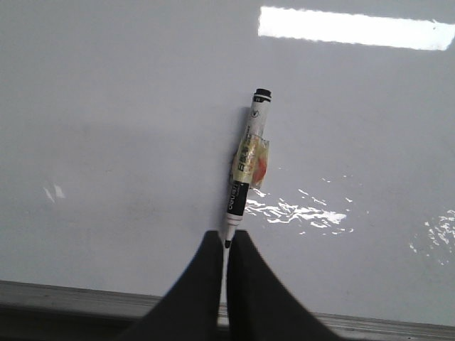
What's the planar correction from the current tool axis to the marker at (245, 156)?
right by 1.7 centimetres; down by 3.0 centimetres
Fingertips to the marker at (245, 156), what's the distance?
17.6 centimetres
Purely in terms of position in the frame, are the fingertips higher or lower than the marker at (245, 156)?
lower
